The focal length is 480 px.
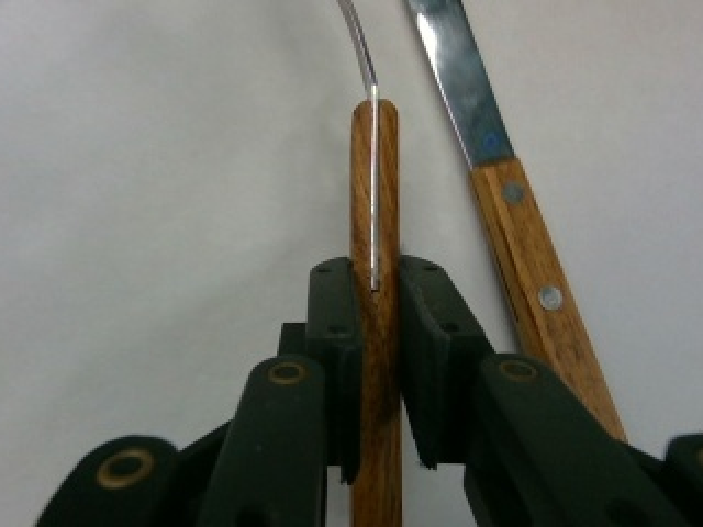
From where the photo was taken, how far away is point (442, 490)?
0.382 feet

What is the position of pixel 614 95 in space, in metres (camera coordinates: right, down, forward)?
(0.075, -0.048, 0.139)

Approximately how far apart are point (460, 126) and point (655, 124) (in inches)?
2.34

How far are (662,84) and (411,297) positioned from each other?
11.5 cm

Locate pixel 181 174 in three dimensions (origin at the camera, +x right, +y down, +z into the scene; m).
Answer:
(-0.045, -0.023, 0.123)

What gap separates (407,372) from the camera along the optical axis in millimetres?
85

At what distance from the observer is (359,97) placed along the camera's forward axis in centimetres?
13.1

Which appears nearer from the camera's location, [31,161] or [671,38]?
[31,161]

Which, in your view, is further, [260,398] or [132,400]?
[132,400]

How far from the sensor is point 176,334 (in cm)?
11.7

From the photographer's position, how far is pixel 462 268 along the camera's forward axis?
0.418 feet

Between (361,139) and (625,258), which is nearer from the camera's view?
(361,139)

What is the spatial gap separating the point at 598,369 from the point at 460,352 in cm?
6.2

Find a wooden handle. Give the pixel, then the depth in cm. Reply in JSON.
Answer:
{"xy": [374, 187], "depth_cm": 8.9}

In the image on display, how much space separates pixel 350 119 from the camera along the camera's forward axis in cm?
13.0

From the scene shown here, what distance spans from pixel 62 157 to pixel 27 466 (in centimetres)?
7.7

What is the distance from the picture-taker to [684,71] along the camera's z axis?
0.468 feet

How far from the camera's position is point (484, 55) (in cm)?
13.7
